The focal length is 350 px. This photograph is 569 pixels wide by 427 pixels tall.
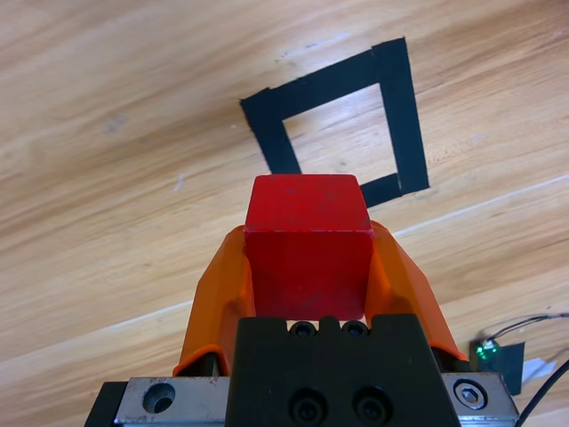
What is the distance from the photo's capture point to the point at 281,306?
0.417 feet

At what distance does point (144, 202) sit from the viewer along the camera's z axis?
23.9 centimetres

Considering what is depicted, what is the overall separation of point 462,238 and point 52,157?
0.296 m

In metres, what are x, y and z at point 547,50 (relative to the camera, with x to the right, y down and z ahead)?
(0.158, -0.099, 0.207)

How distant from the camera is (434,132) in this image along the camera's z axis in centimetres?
22.8

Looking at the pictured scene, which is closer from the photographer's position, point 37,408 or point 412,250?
point 412,250

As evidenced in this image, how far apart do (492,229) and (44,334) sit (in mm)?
376

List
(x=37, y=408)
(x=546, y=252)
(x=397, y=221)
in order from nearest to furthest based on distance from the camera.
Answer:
(x=397, y=221) → (x=546, y=252) → (x=37, y=408)

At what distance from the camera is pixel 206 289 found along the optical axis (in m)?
0.104

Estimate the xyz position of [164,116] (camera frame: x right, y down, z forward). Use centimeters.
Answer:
(-7.3, -6.0, 21.2)

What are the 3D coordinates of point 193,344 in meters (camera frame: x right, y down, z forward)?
(-0.023, 0.032, 0.088)

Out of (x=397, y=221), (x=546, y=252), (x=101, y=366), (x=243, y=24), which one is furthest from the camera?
(x=101, y=366)

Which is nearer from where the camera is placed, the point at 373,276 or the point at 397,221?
the point at 373,276

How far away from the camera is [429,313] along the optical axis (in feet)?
0.304

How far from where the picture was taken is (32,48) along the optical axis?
0.190m

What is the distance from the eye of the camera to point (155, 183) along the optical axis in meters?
0.233

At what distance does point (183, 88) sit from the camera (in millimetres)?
205

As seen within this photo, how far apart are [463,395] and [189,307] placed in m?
0.246

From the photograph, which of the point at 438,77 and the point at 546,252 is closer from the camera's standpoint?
the point at 438,77

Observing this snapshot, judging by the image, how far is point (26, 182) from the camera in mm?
227

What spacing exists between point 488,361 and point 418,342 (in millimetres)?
321

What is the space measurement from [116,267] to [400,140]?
8.85 inches

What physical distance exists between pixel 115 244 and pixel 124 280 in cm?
3.4
